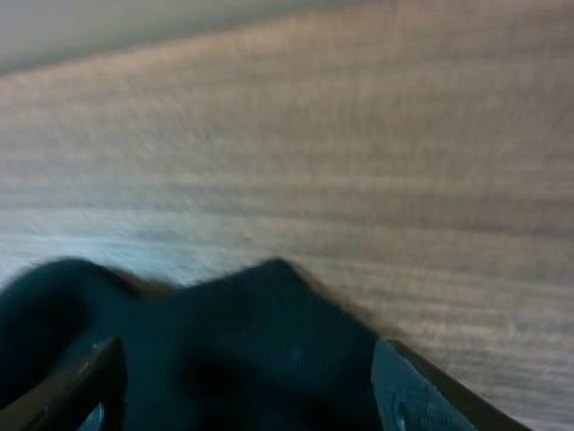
Which horizontal and vertical shift centers the end effector on the dark fabric at (250, 357) in centimeters? 0.2 centimetres left, 2.2 centimetres down.
remaining TCP advance to the dark fabric at (250, 357) in centimeters? 2.2 centimetres.
